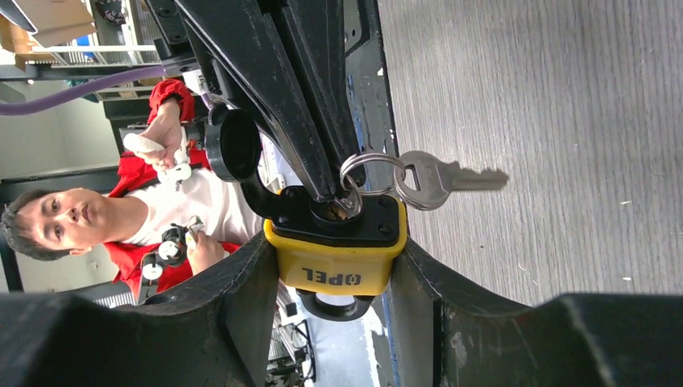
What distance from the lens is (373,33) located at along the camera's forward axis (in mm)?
310

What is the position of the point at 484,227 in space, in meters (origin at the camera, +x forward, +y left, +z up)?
(0.230, -0.093, -0.022)

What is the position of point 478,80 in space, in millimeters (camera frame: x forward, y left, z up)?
(213, -83, 70)

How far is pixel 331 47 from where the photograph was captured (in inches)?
4.20

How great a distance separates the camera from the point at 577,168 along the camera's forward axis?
0.17 m

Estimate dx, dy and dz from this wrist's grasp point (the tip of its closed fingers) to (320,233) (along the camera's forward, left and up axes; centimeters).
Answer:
(-3.4, 0.4, 0.4)

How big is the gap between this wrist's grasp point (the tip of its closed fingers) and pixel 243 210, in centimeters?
99.7

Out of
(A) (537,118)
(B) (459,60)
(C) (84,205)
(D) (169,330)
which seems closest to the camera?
(D) (169,330)

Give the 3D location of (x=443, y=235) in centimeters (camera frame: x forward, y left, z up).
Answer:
(27.2, -7.8, -3.2)

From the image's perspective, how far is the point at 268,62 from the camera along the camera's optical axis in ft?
0.33

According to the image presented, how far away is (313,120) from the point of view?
0.356 ft

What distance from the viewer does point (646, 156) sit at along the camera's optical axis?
141 millimetres

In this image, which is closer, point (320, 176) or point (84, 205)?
point (320, 176)

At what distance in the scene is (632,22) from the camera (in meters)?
0.14

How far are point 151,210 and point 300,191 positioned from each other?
3.735ft

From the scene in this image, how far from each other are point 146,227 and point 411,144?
1.06 m

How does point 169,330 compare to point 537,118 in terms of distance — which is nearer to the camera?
point 169,330

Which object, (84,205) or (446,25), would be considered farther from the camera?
(84,205)

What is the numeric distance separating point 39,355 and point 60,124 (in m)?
4.12

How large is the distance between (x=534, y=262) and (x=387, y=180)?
6.12 inches

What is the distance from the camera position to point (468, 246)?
0.25m

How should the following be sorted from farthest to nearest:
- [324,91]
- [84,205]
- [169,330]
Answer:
[84,205] > [324,91] > [169,330]

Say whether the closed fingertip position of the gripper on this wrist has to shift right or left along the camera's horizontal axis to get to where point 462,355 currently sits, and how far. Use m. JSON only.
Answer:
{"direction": "right", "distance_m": 0.023}

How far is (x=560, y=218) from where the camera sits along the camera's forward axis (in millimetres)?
180

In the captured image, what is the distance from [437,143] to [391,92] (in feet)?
0.23

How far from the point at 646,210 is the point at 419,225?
0.546 ft

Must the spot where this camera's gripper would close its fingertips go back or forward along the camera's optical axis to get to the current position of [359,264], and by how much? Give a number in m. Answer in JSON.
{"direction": "back", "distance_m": 0.029}
